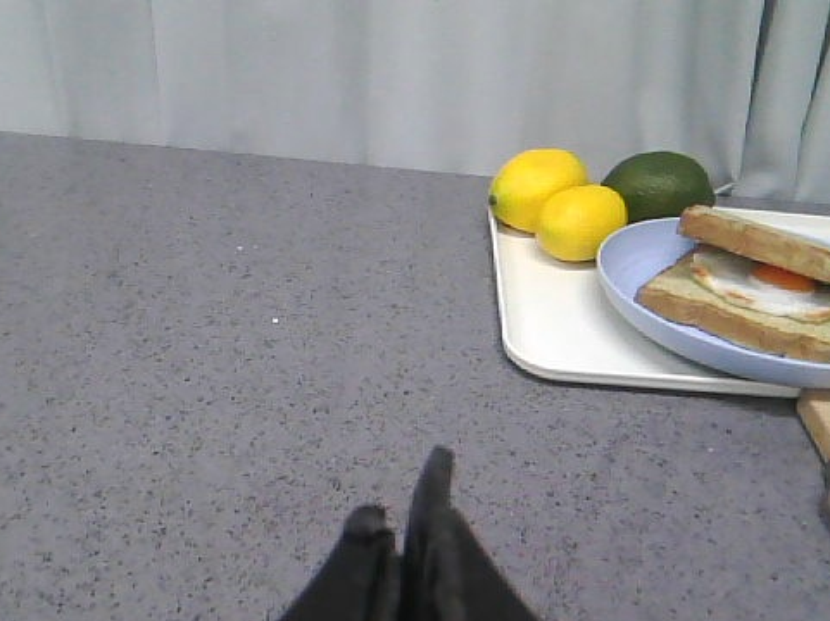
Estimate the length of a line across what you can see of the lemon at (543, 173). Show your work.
Physical size: about 7.8 cm
Opposite edges: (497, 218), (569, 150)
Size in the image = sqrt((569 - 497)^2 + (218 - 150)^2) = 99 px
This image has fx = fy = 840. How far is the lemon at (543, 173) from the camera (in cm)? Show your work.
Depth = focal length * physical size / size in the image = 840 * 7.8 / 99 = 66.2 cm
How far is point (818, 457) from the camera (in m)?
0.484
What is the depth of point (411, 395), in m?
0.500
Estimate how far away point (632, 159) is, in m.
0.687
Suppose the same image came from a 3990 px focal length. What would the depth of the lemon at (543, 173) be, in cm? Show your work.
Depth = focal length * physical size / size in the image = 3990 * 7.8 / 99 = 314.4 cm
